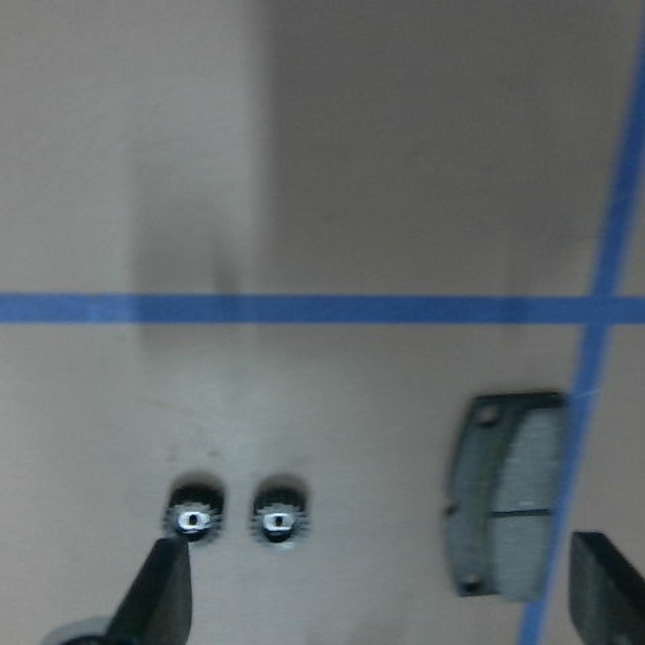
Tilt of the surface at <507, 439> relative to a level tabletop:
16 deg
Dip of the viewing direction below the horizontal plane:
69 deg
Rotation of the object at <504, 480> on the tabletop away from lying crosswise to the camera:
90 deg
